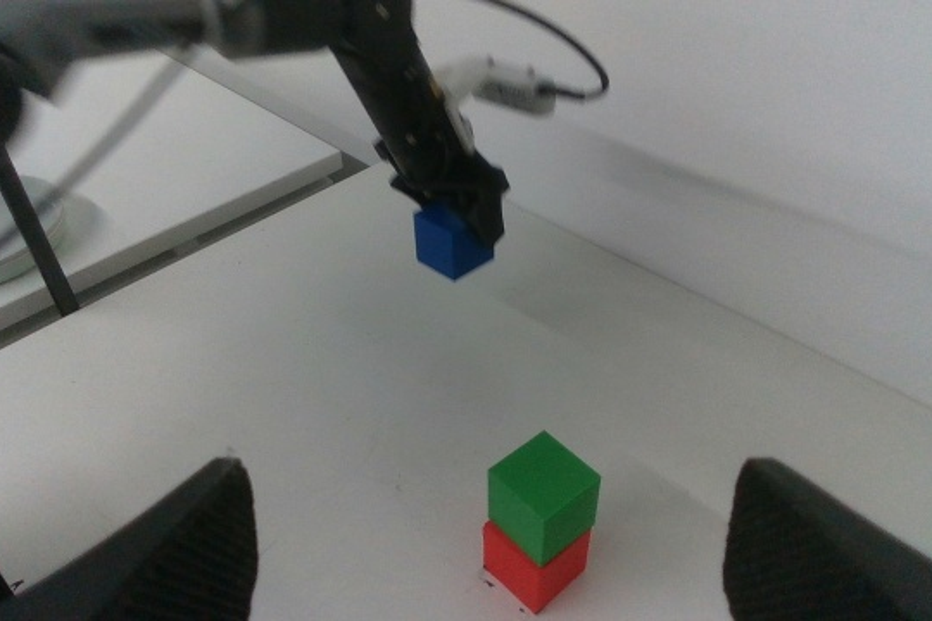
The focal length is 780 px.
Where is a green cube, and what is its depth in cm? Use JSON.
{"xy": [542, 483], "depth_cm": 46.8}
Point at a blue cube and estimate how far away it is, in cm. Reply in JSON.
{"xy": [451, 249], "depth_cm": 63.8}
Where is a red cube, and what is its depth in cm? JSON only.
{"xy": [535, 583], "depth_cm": 50.1}
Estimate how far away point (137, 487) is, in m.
0.62
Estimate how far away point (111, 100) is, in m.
1.11
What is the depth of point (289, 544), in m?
0.57
